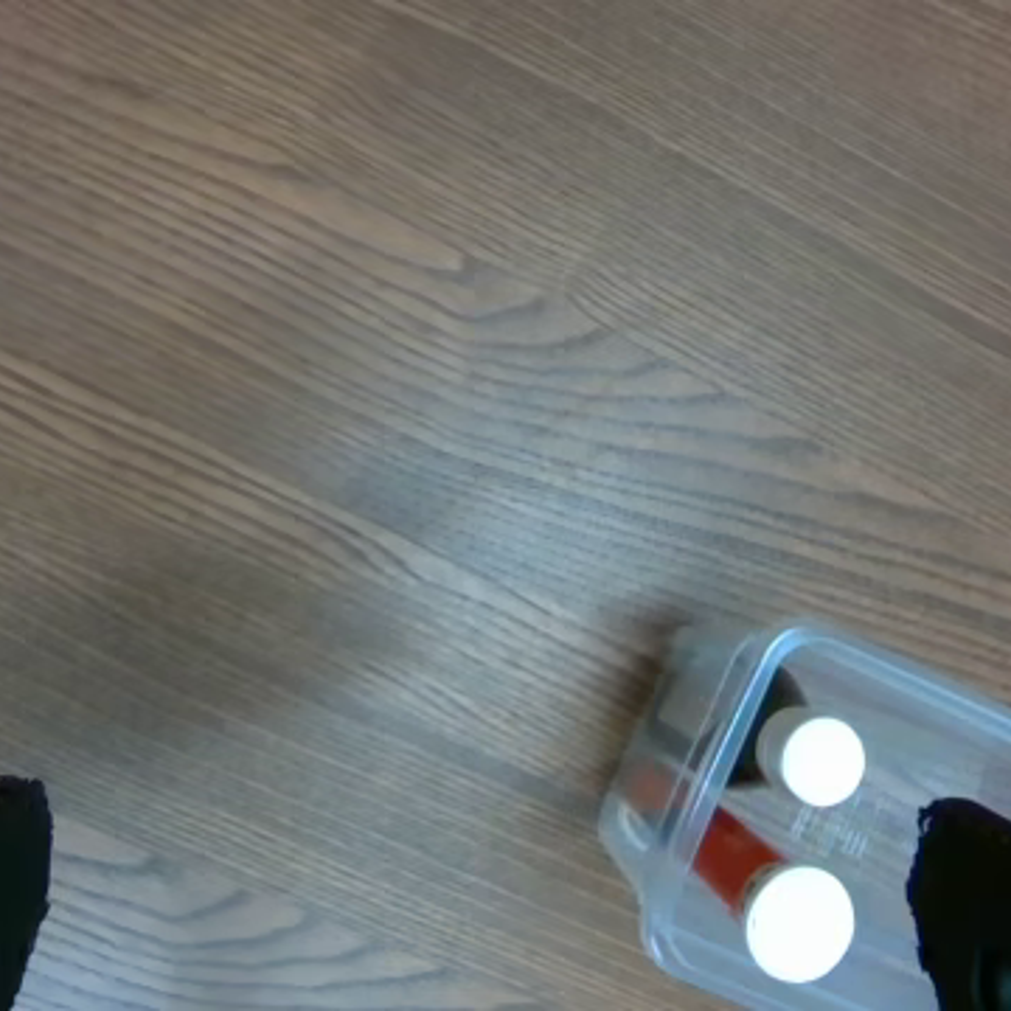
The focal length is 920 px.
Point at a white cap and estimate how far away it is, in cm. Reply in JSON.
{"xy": [796, 911], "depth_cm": 27.3}
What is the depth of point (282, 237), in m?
0.383
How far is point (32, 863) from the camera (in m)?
0.094
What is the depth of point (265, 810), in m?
0.380
